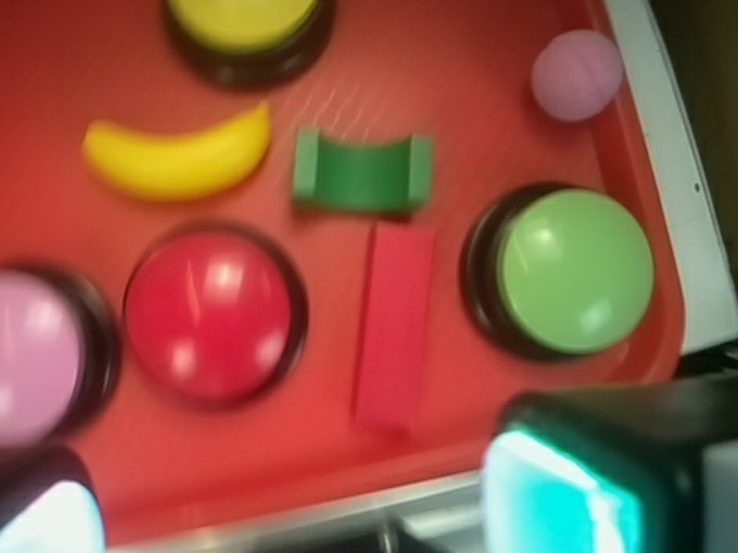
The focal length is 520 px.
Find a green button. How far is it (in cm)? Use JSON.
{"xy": [574, 263], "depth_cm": 22.5}
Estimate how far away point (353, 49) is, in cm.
26.1
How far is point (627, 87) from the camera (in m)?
0.24
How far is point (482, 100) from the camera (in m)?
0.26
